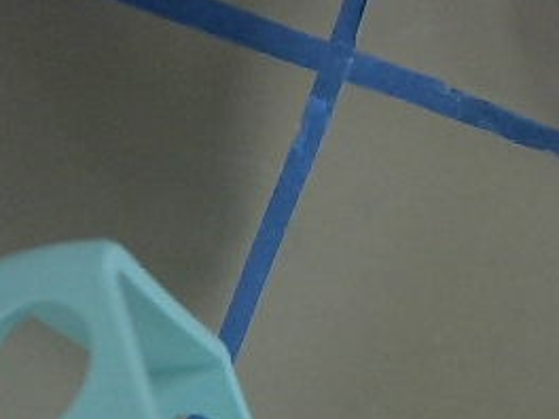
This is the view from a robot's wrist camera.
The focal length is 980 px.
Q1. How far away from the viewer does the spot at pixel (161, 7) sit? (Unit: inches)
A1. 12 in

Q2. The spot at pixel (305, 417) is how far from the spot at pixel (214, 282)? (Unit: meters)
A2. 0.07 m

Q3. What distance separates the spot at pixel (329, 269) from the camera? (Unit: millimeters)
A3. 354 mm

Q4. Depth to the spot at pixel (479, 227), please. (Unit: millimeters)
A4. 377 mm

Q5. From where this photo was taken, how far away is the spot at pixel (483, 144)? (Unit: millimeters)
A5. 364 mm

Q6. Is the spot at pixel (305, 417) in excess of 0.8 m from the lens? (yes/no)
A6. no

